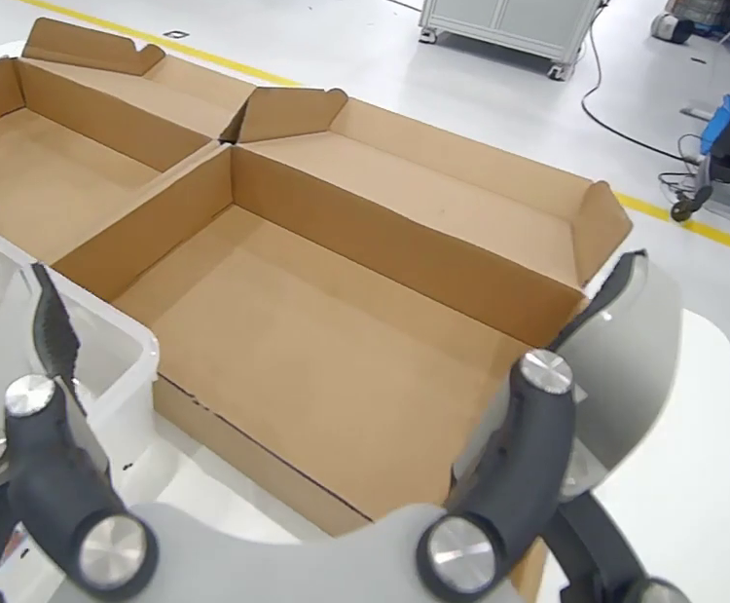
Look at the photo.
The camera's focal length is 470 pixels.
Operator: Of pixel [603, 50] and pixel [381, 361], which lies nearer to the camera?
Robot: pixel [381, 361]
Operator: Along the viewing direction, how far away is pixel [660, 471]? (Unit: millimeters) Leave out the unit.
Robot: 354
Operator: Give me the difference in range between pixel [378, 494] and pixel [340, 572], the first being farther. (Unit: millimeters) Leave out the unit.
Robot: 238
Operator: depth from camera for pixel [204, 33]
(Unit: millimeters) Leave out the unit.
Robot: 2281
